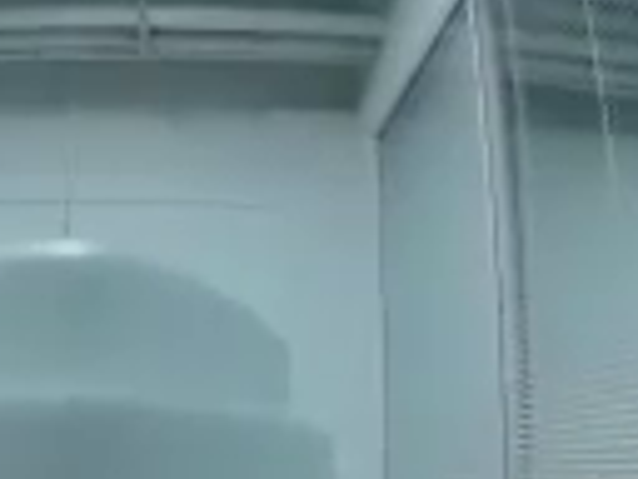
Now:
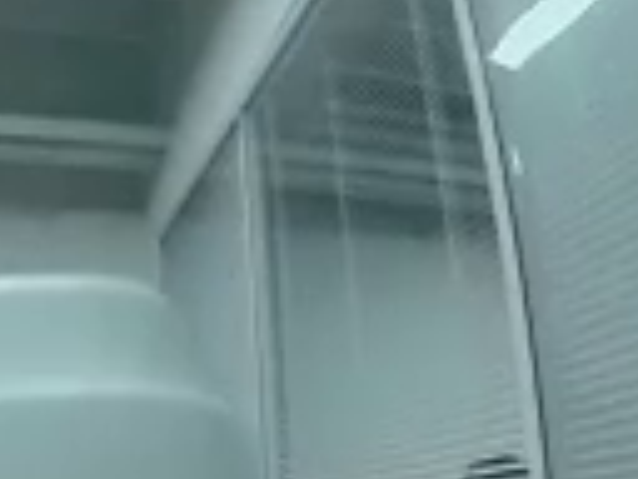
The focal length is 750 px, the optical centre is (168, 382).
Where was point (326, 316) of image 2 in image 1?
[575, 214]
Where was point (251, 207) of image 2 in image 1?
[486, 100]
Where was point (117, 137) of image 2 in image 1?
[329, 27]
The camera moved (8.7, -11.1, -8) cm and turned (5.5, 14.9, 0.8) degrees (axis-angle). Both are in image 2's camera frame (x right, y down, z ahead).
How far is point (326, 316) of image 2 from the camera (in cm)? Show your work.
Same point in image 1: (575, 214)
Lens distortion: too large to triangulate
Depth by eye ≈ 175.0 cm
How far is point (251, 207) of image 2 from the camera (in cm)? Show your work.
Same point in image 1: (486, 100)
Lens distortion: too large to triangulate
Depth by eye ≈ 222.7 cm
